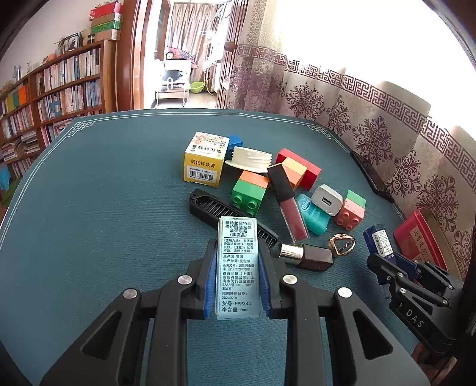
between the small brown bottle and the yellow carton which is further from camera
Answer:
the yellow carton
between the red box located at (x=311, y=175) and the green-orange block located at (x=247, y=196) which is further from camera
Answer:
the red box
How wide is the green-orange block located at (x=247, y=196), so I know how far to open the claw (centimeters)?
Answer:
roughly 3 cm
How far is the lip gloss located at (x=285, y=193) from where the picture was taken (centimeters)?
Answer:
Estimated at 19 cm.
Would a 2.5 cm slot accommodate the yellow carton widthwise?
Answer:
no
